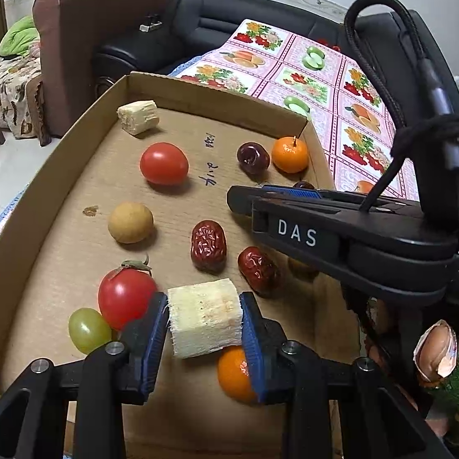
Q: A box must be placed so both the tomato at pixel (163, 164) and the brown armchair at pixel (75, 31) are to its left in the image. Which one should it sit just beside, the brown armchair at pixel (75, 31) or the tomato at pixel (163, 164)?
A: the tomato
Q: Suppose the tomato at pixel (163, 164) stays put and the brown armchair at pixel (75, 31) gets nudged toward it. Seen from the camera, does the brown armchair at pixel (75, 31) slide left or right?
A: right
